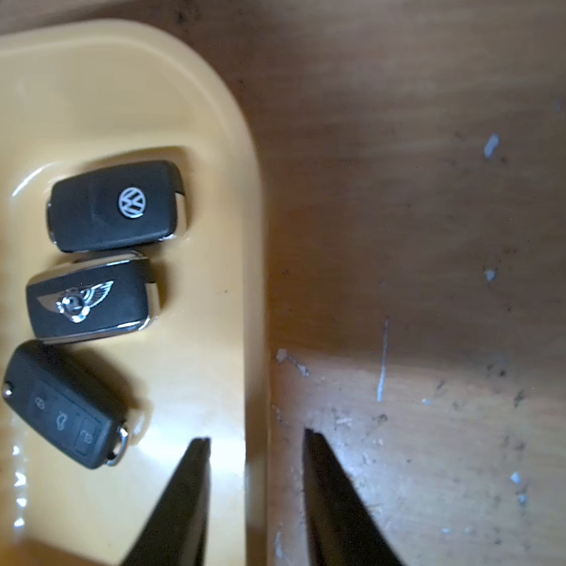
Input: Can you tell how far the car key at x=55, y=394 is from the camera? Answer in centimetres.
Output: 14.6 cm.
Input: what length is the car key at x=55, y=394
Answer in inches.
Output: 2.5 in.
